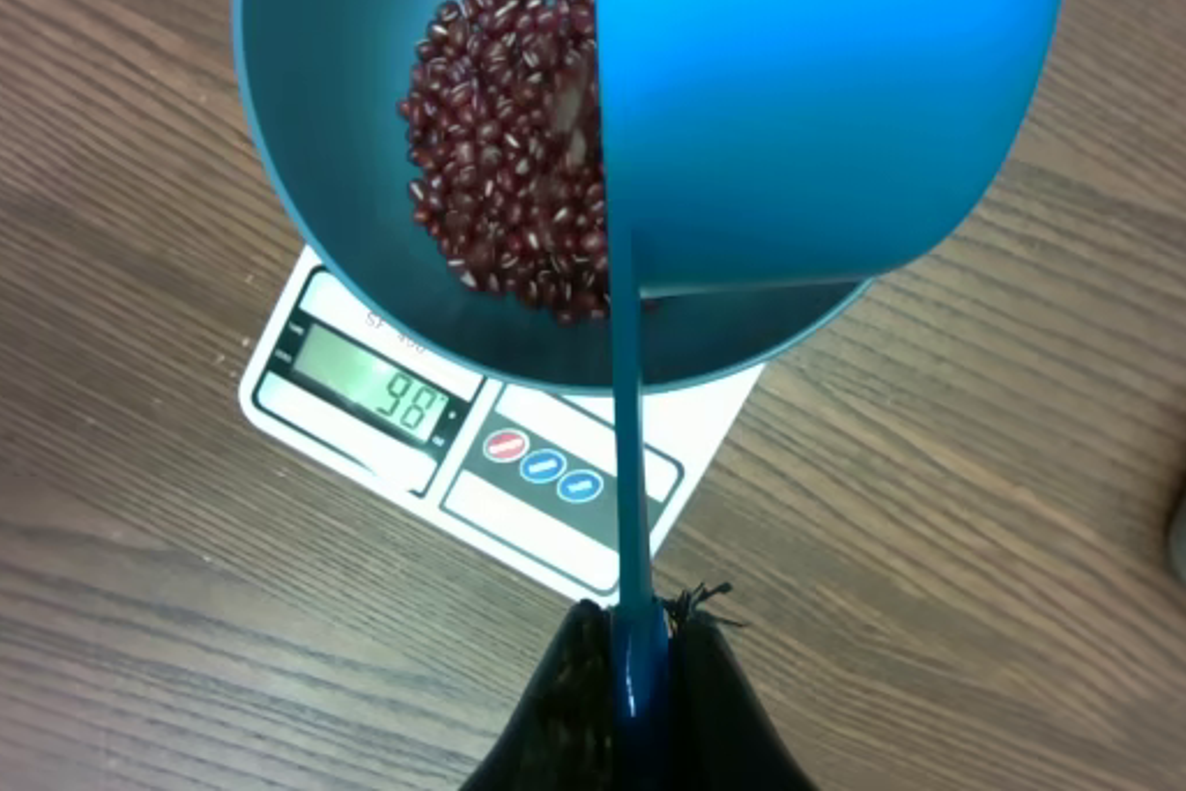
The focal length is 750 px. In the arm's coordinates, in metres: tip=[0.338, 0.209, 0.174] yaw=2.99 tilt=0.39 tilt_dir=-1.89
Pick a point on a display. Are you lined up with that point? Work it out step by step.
Display: at (336, 364)
Going straight down, the gripper lands at: (660, 646)
Gap right in the image ≈ -0.100 m
Gap up in the image ≈ 0.029 m
Image right, in the arm's axes = (cos(yaw), sin(yaw)) = (cos(2.99), sin(2.99)) = (-0.989, 0.151)
Image up, in the arm's axes = (-sin(yaw), cos(yaw)) = (-0.151, -0.989)
Move = gap right · image right + gap up · image up = -0.100 · (-0.989, 0.151) + 0.029 · (-0.151, -0.989) = (0.095, -0.044) m
Goal = tip + move = (0.338, 0.209) + (0.095, -0.044) = (0.433, 0.165) m
Distance to move = √(0.095² + (-0.044)²) = 0.105 m
Lined up (within 0.02 m)? 0.105 ≥ 0.02, so no
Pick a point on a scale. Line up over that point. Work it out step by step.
Scale: at (486, 452)
Going straight down, the gripper lands at: (660, 646)
Gap right in the image ≈ -0.049 m
Gap up in the image ≈ 0.000 m
Image right, in the arm's axes = (cos(yaw), sin(yaw)) = (cos(2.99), sin(2.99)) = (-0.989, 0.151)
Image up, in the arm's axes = (-sin(yaw), cos(yaw)) = (-0.151, -0.989)
Move = gap right · image right + gap up · image up = -0.049 · (-0.989, 0.151) + 0.000 · (-0.151, -0.989) = (0.048, -0.007) m
Goal = tip + move = (0.338, 0.209) + (0.048, -0.007) = (0.386, 0.202) m
Distance to move = √(0.048² + (-0.007)²) = 0.049 m
Lined up to begin with (within 0.02 m)? 0.049 ≥ 0.02, so no
